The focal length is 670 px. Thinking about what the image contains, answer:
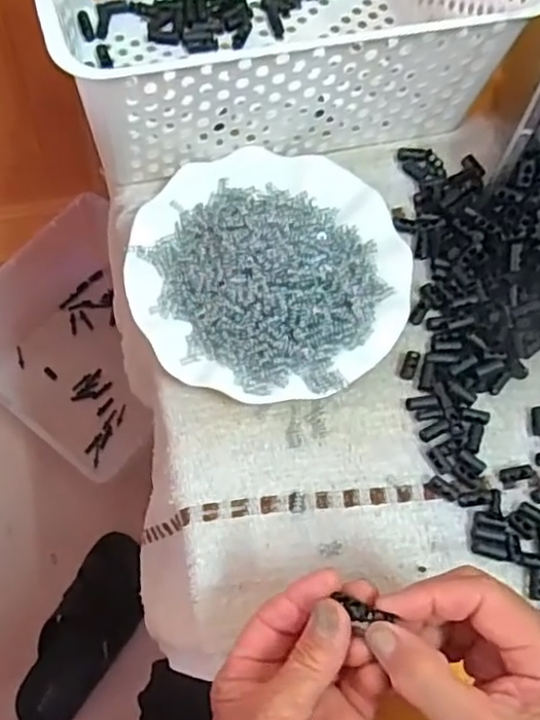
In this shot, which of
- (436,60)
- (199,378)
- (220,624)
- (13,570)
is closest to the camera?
(220,624)

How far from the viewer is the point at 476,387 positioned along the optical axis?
447 millimetres

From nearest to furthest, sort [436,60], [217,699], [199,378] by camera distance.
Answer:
1. [217,699]
2. [199,378]
3. [436,60]

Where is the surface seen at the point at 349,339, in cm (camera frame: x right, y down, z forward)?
(4.9, -1.0, 43.9)

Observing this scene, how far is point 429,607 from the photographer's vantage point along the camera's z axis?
29.5cm

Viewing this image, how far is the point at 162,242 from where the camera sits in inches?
17.88

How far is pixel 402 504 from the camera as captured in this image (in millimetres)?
418

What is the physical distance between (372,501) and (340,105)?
264mm

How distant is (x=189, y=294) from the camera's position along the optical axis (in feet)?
1.437

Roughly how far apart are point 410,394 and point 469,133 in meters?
0.215

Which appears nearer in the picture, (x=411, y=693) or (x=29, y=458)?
(x=411, y=693)

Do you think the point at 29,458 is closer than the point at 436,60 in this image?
No

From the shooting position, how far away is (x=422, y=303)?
47.4 cm

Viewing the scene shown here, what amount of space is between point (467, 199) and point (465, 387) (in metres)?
0.135

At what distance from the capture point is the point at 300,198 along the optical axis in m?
0.484

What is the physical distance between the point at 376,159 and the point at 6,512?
0.635 metres

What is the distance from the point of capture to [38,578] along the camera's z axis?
0.825 meters

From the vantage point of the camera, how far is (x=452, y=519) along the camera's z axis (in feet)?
1.361

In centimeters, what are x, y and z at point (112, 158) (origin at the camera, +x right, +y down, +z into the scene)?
(-10.8, -13.3, 45.9)

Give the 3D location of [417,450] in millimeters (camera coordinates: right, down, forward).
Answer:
(92, 59, 432)

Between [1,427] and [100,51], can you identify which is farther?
[1,427]

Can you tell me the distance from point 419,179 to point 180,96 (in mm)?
192

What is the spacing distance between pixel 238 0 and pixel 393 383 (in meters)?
0.336
